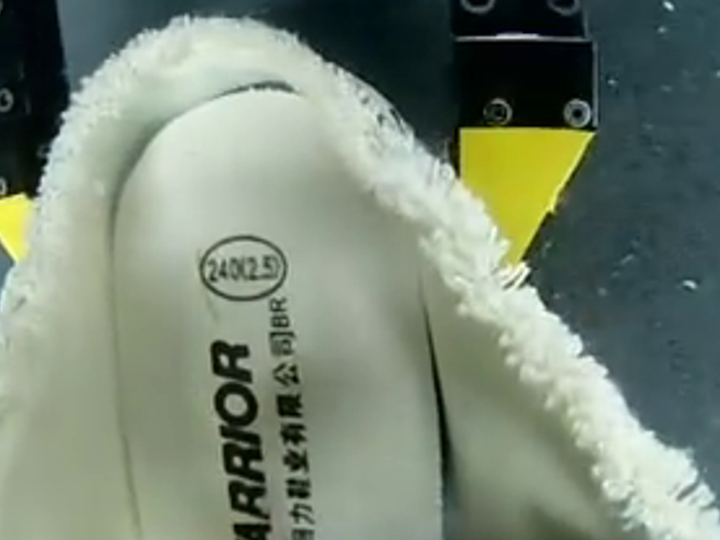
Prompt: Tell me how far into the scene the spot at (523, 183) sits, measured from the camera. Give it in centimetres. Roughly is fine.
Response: 8 cm.

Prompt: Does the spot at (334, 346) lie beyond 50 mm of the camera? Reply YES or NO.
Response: YES.

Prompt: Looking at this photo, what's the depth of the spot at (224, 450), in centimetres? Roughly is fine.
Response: 10 cm.

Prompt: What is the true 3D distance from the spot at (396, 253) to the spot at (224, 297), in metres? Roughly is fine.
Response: 0.03 m.

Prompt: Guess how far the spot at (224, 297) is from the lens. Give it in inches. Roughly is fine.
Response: 4 in.

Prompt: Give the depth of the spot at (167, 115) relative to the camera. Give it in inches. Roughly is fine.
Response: 4 in.

